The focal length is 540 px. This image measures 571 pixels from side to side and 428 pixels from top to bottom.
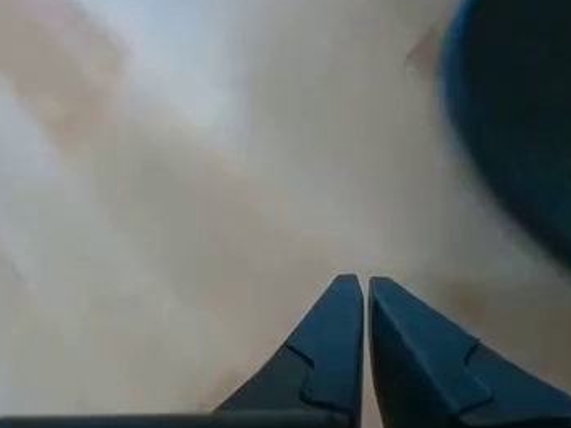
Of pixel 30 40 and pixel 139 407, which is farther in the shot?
pixel 30 40

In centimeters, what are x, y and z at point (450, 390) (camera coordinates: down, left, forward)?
(2.1, -2.0, 6.2)

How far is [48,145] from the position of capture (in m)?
0.186

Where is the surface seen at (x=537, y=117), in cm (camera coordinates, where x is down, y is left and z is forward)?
(-2.0, -5.2, 10.7)

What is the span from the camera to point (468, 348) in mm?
73

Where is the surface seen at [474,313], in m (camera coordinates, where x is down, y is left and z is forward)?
(0.021, -0.041, 0.112)

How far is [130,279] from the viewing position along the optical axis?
16.2 centimetres

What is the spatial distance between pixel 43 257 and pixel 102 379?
1.84 inches

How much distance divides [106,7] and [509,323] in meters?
0.155

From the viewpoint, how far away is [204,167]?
0.498 ft

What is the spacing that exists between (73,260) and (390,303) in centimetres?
12.1

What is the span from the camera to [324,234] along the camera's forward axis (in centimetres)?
13.2

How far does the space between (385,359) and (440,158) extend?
0.050 m

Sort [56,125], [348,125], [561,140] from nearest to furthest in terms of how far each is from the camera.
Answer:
[561,140] → [348,125] → [56,125]

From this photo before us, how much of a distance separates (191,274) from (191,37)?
0.069 metres

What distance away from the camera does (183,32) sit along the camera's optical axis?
0.525 feet

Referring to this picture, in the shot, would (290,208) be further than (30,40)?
No

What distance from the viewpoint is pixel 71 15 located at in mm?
186

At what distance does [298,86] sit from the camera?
139 mm

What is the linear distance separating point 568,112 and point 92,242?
5.45 inches

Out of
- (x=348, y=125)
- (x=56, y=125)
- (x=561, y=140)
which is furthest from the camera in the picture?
(x=56, y=125)

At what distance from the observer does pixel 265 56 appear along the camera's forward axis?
14.5cm

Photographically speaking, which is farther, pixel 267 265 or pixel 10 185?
pixel 10 185
